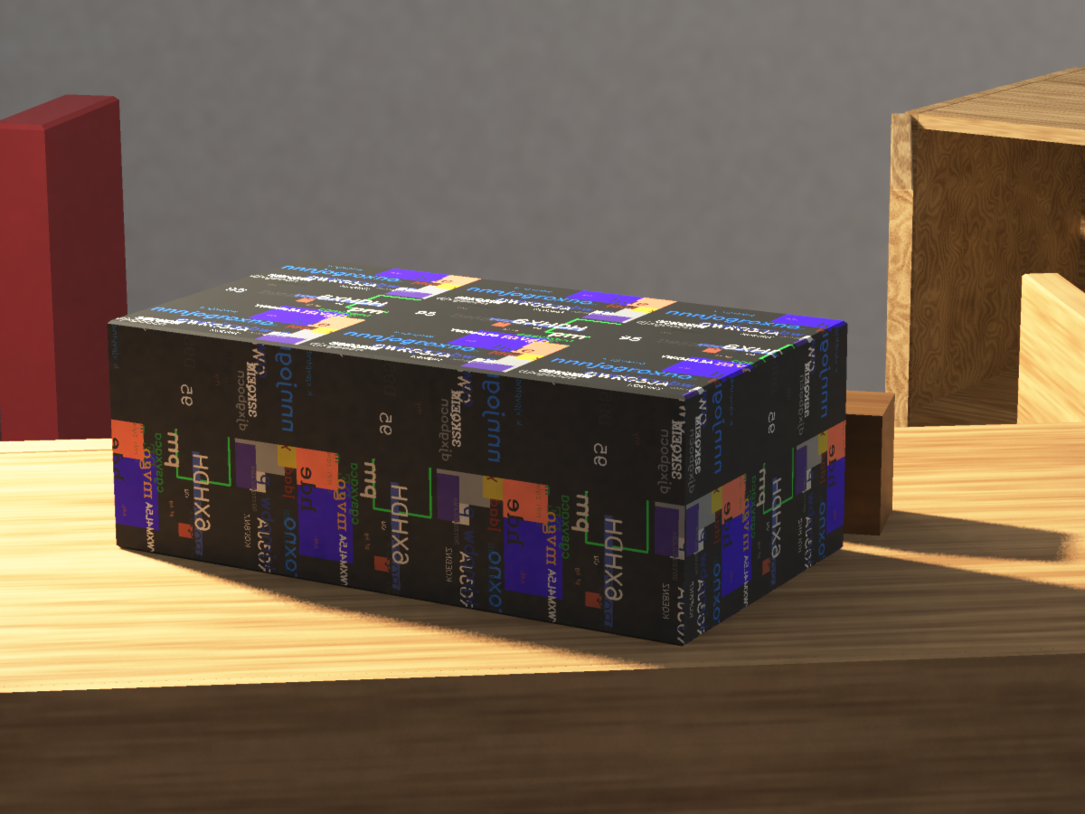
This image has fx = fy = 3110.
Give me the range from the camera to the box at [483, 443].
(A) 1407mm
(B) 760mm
B

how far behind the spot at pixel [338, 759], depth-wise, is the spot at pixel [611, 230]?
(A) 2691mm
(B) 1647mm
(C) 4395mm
C

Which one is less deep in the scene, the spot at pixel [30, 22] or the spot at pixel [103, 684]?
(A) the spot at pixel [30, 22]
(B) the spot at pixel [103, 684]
B

